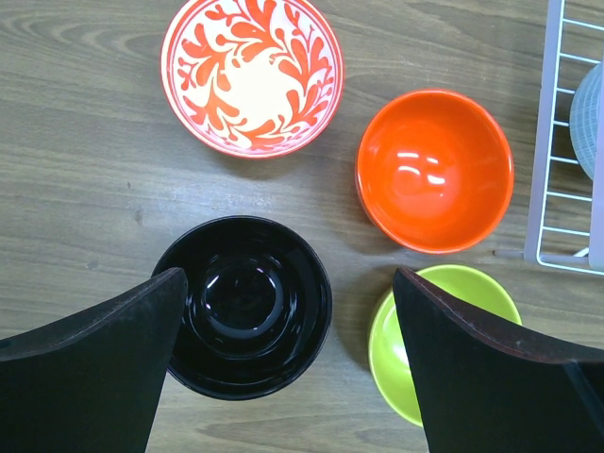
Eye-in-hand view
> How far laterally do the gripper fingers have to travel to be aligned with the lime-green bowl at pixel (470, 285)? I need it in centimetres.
12.7 cm right
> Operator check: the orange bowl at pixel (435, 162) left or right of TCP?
right
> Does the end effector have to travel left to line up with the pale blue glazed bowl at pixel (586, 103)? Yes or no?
no
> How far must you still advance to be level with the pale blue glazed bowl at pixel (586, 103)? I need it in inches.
6.3 in
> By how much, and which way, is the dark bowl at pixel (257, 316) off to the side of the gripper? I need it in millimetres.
28 mm left
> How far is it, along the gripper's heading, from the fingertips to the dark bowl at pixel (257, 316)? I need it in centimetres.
4.2 cm
